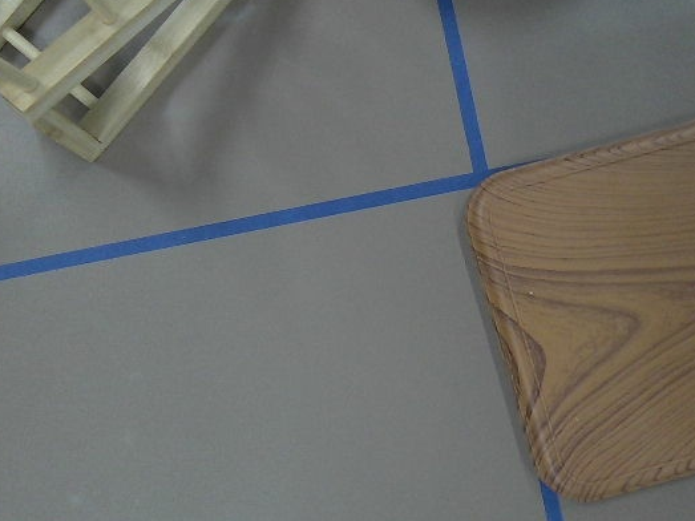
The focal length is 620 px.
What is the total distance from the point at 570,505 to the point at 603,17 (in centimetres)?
32.5

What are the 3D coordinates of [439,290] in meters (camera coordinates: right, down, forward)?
(0.061, 0.020, 0.409)

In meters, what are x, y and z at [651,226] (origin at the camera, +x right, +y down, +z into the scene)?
(0.196, -0.022, 0.398)

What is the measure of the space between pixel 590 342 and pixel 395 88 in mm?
210

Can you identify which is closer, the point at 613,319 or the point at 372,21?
the point at 613,319

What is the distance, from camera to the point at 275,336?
409 millimetres

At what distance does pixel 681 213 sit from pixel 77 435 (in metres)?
0.418

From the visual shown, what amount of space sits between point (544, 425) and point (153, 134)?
0.320m

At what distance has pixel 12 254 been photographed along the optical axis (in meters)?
0.415

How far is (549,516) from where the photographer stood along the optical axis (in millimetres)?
397

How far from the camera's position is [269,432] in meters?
0.404

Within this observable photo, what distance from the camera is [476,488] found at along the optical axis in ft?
1.309

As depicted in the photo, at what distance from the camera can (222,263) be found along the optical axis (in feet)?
1.355

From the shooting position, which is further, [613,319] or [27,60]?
[27,60]

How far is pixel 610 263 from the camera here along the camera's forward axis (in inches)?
15.64

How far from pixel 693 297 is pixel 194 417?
33.1 cm

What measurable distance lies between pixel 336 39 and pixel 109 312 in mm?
240

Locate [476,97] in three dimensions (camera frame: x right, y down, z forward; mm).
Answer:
(87, -110, 419)

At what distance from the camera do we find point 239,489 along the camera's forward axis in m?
0.402

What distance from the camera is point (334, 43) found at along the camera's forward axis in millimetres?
423
